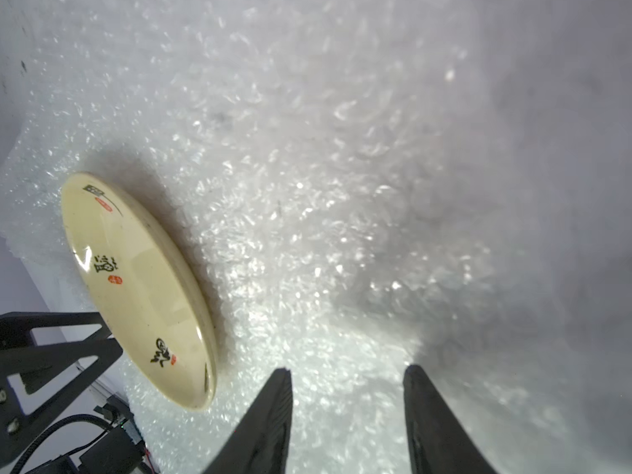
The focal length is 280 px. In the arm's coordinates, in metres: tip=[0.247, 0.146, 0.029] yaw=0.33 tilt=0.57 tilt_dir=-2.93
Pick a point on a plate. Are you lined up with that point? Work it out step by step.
Plate: pixel (133, 288)
Where the gripper would land: (372, 344)
Error right in the picture ≈ -0.175 m
Error up in the picture ≈ -0.032 m (measured parallel to the ground, though from here the point appears above the landing spot)
Picture right, in the arm's axes = (cos(yaw), sin(yaw)) = (cos(0.33), sin(0.33)) = (0.946, 0.324)
Picture up, in the arm's axes = (-sin(yaw), cos(yaw)) = (-0.324, 0.946)
Move = error right × picture right + error up × picture up = -0.175 × (0.946, 0.324) + (-0.032) × (-0.324, 0.946) = (-0.155, -0.087) m
Goal = tip + move = (0.247, 0.146) + (-0.155, -0.087) = (0.092, 0.059) m
Distance to move = √((-0.155)² + (-0.087)²) = 0.178 m
Lined up (within 0.02 m)? 0.178 ≥ 0.02, so no
